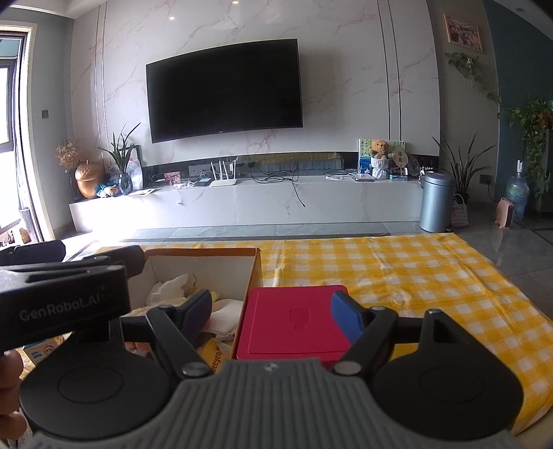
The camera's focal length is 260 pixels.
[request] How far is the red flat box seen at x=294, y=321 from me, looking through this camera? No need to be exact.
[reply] About 10 in from the camera.
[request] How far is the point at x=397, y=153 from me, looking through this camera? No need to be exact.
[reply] About 67 in from the camera.
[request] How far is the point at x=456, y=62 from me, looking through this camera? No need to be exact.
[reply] About 55 in from the camera.
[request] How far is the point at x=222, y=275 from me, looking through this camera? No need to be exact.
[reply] About 17 in from the camera.
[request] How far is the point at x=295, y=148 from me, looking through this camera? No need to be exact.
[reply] About 73 in from the camera.
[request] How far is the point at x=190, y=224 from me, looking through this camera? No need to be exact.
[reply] About 74 in from the camera.
